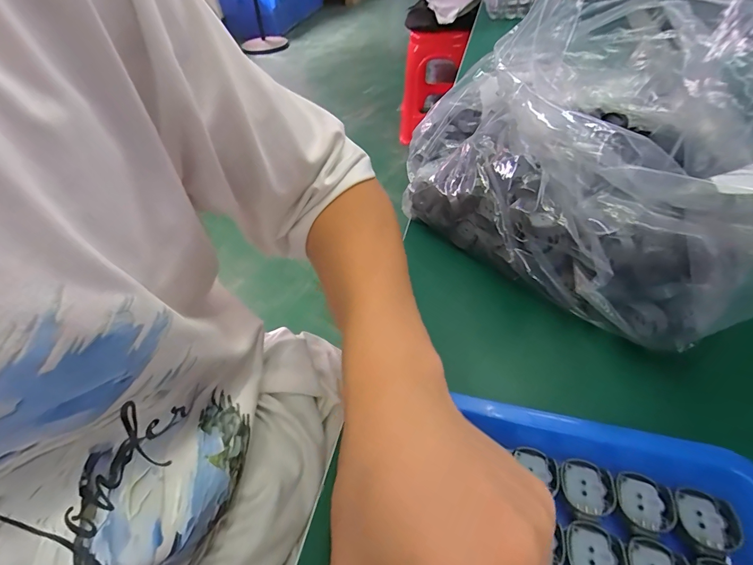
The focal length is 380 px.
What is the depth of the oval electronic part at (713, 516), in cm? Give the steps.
Edge pixels: (676, 507), (743, 533)
Actual size ≈ 3.5 cm
Size in pixels = √((743 - 676)² + (533 - 507)²) = 72 px
Depth = focal length × actual size / size in pixels = 380 × 3.5 / 72 = 18.5 cm
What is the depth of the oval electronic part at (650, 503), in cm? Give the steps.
Edge pixels: (616, 486), (676, 518)
Actual size ≈ 3.4 cm
Size in pixels = √((676 - 616)² + (518 - 486)²) = 68 px
Depth = focal length × actual size / size in pixels = 380 × 3.4 / 68 = 19.0 cm
